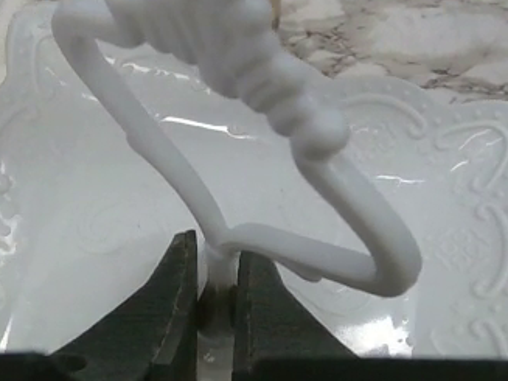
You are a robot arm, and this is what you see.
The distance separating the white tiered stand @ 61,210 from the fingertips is 5 cm.
